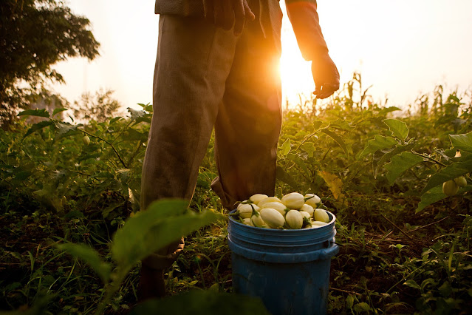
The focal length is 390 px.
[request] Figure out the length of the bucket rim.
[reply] Approximately 28.8 centimetres
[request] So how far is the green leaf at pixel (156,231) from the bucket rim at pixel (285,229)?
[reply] Approximately 52.5 centimetres
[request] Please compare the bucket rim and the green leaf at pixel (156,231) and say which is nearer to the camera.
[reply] The green leaf
